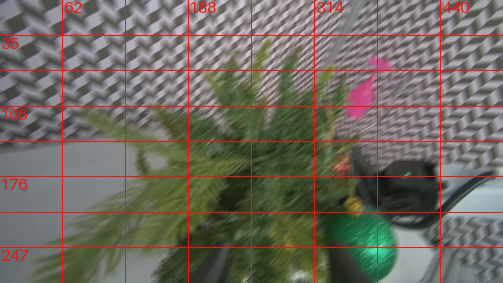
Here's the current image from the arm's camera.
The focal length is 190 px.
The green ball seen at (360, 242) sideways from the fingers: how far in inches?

right by 3

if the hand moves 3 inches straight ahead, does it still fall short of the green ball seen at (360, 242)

Nope.

